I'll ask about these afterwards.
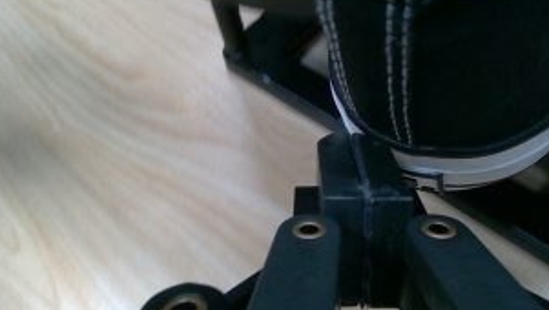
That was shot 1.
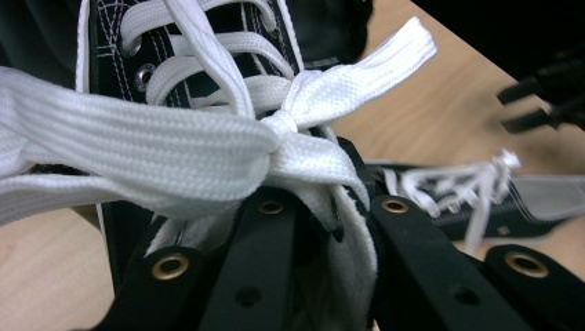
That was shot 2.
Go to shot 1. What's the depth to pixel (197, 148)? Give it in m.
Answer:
0.268 m.
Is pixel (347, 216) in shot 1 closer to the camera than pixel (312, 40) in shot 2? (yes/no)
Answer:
Yes.
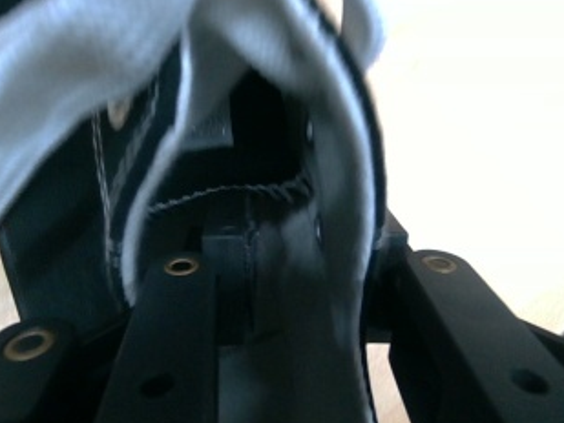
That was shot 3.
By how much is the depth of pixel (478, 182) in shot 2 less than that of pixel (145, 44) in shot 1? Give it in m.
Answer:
0.090 m.
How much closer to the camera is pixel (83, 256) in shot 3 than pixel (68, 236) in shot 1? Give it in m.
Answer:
0.160 m.
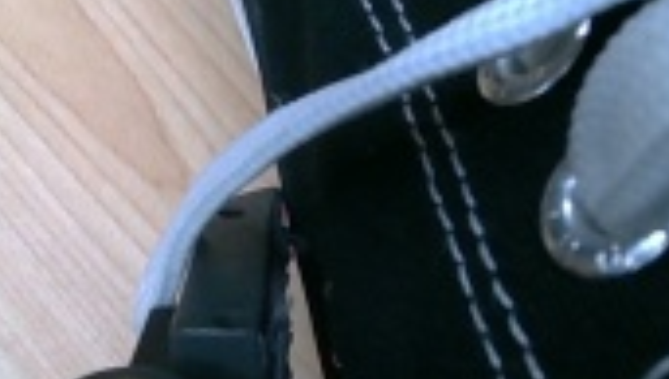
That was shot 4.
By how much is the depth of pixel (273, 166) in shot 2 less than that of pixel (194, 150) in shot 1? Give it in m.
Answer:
0.194 m.
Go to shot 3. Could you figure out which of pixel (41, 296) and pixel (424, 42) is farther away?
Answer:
Pixel (424, 42).
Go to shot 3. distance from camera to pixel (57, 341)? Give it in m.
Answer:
0.059 m.
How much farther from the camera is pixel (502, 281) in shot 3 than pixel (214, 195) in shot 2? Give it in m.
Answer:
0.088 m.
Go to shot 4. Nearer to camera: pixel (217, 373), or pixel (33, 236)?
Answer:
Pixel (217, 373).
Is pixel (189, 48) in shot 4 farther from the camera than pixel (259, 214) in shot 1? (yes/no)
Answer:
No.
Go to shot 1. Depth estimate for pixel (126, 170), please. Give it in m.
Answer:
0.270 m.
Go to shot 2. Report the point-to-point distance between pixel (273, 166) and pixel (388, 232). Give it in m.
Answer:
0.031 m.
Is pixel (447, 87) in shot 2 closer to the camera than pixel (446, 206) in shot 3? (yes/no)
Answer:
No.
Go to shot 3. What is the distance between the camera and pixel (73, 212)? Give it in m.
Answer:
0.091 m.
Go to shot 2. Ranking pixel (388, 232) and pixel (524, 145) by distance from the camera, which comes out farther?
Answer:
Pixel (524, 145).
